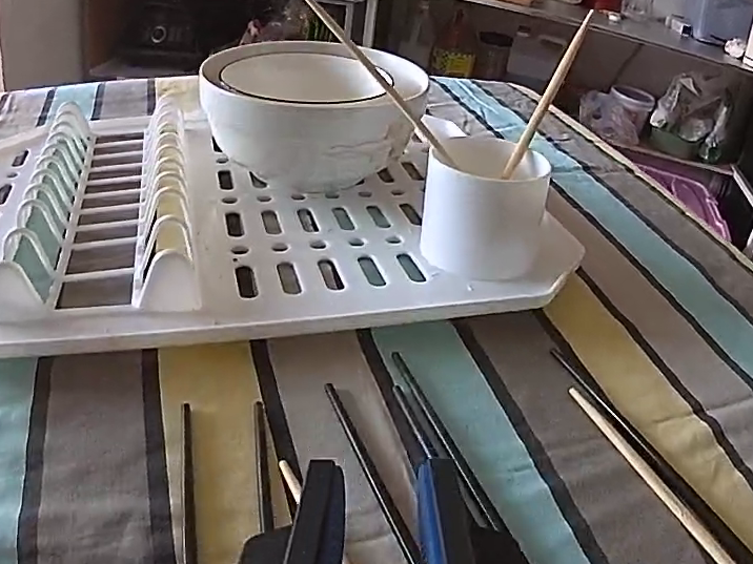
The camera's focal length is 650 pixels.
(1) Tell me the distance between the camera and the white utensil cup.
Solution: Approximately 0.331 m
(2) Distance, the white utensil cup located at x=479, y=218 to the dish rack located at x=76, y=237?
Solution: Approximately 0.233 m
(3) Depth to the dish rack, please.
Solution: Approximately 0.352 m
(4) Ignore everything else; how wide is the white utensil cup?
Solution: Approximately 0.064 m
(5) Report the depth value at the white bowl located at x=298, y=143.
Solution: Approximately 0.371 m
